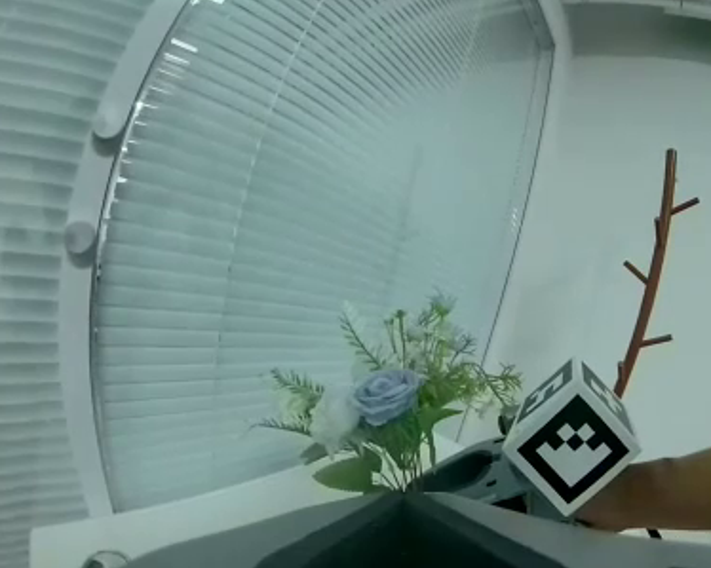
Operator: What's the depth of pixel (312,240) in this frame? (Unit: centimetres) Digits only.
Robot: 44
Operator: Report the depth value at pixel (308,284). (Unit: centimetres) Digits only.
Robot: 44
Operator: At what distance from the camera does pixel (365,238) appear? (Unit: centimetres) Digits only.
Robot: 50
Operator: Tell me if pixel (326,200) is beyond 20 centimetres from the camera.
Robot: yes
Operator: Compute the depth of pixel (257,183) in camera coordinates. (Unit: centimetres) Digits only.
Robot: 37
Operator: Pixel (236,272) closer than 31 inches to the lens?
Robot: yes
